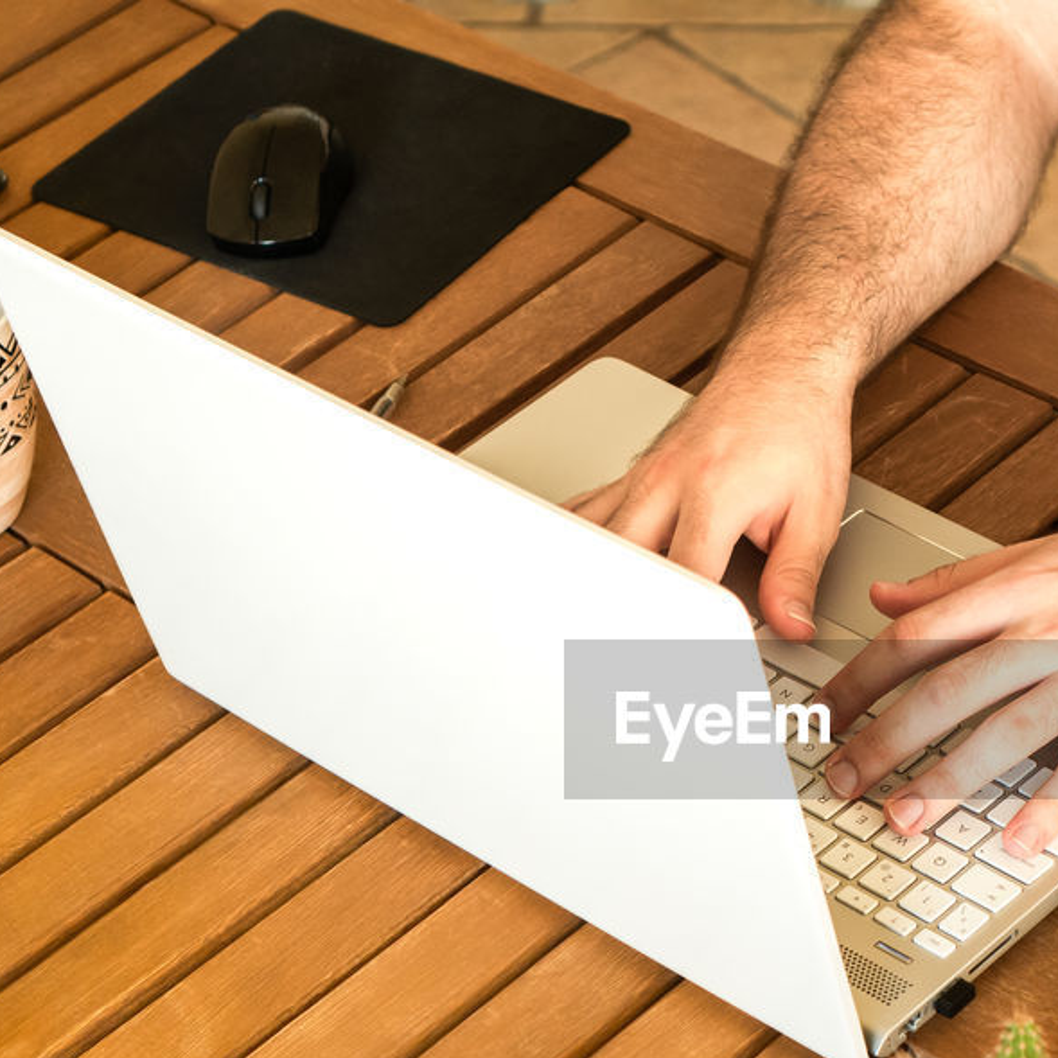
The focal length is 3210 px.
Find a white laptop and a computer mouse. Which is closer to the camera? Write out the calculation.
White laptop: pixel (545, 658), depth ≈ 93.4 cm
Computer mouse: pixel (277, 182), depth ≈ 129.8 cm
Depths: 93.4 < 129.8
Answer: white laptop
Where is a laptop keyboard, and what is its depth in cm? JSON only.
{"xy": [933, 861], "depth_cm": 104.5}
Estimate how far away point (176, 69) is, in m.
1.405
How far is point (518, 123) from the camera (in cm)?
137.1
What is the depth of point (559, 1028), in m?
1.011
